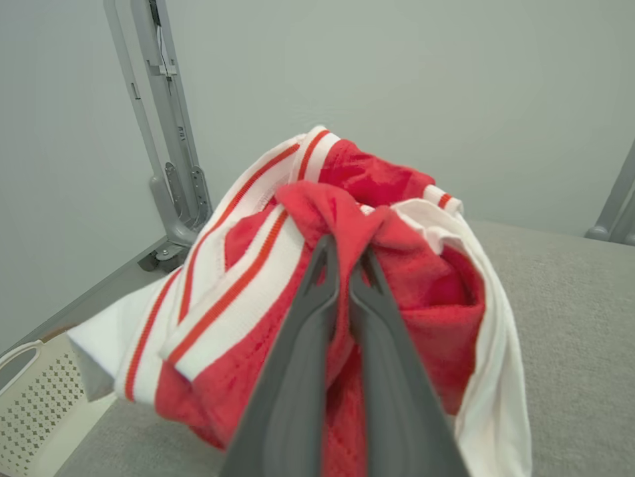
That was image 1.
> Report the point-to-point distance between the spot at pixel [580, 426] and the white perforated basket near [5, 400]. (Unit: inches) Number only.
27.6
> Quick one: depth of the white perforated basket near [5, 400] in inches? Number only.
19.1
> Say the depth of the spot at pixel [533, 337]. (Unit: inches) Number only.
9.8
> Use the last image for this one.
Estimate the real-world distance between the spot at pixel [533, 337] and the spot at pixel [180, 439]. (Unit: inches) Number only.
10.4
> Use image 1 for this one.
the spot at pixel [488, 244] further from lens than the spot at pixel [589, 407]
Yes
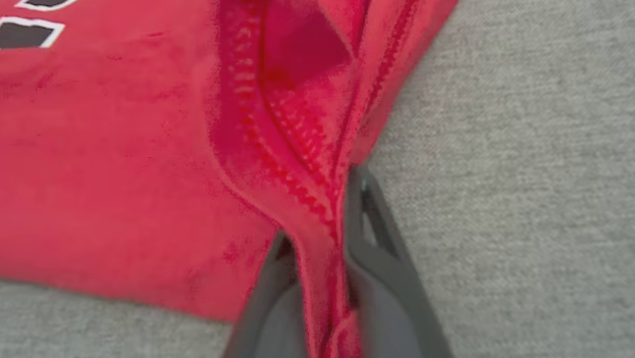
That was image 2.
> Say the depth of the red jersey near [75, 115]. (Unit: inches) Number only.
5.3
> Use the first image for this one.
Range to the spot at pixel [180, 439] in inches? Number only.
8.3
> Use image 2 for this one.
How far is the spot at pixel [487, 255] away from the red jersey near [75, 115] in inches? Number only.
4.3
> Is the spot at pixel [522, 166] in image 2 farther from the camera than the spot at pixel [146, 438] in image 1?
No
